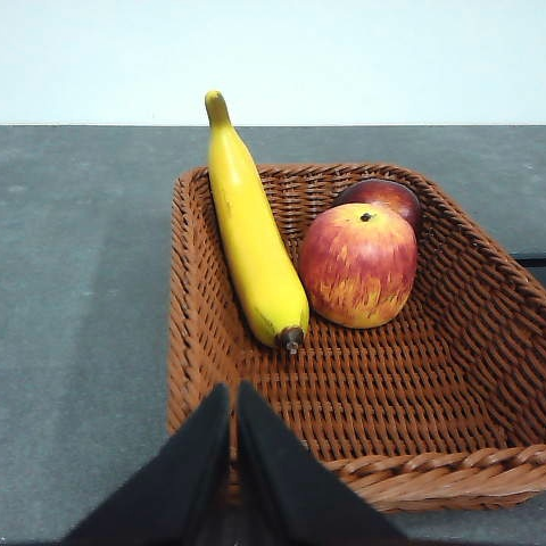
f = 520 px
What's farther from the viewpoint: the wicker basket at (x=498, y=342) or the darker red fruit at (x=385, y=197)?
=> The darker red fruit is further.
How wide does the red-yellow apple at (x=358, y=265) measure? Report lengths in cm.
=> 6.8 cm, roughly.
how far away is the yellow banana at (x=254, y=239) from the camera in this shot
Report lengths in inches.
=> 12.9 in, roughly.
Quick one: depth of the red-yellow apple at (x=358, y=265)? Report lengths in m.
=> About 0.290 m.
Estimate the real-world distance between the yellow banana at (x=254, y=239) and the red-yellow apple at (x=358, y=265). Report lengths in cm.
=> Looks like 7.1 cm.
